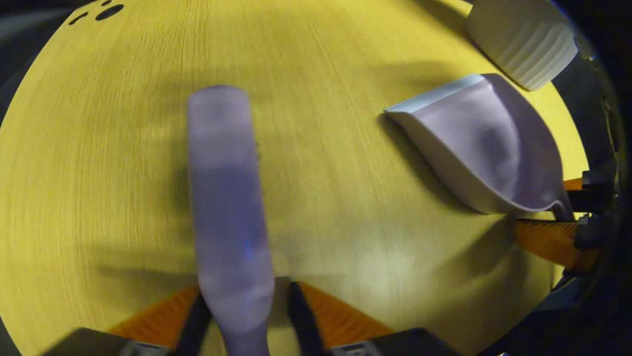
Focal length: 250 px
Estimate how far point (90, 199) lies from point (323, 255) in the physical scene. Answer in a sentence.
That's roughly 20.0 cm.
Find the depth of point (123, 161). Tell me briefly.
About 15.8 cm from the camera.
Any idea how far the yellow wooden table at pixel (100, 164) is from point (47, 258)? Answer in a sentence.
The distance is about 12.9 cm.
